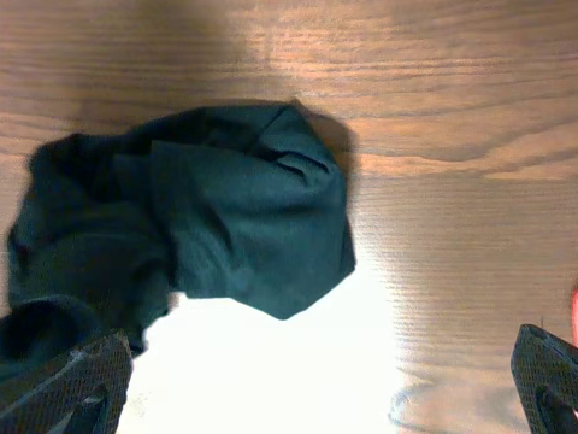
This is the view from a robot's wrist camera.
The axial distance from the jaws to the cloth at x=192, y=205 is 8.1 in.
The lateral shift required before the jaws line up with the cloth at x=192, y=205 is 3.9 in to the left.
